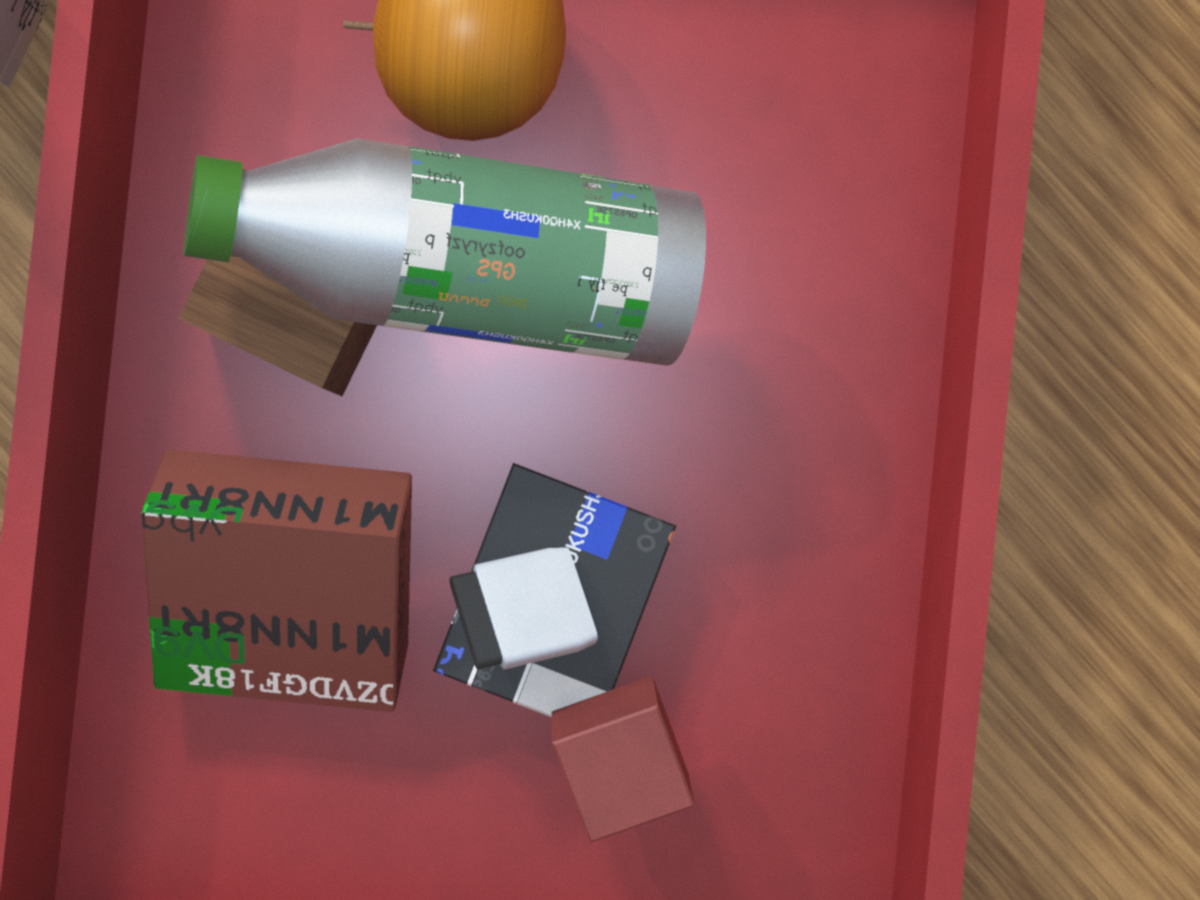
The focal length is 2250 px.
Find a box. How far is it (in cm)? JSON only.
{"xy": [278, 579], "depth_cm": 69.7}
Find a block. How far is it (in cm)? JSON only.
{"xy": [621, 759], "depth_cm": 68.8}
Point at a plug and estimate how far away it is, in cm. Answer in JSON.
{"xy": [523, 609], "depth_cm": 70.5}
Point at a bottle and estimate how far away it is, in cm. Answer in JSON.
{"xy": [463, 246], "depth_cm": 65.5}
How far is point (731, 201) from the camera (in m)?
0.757
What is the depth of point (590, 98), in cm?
75.8
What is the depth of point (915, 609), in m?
0.752
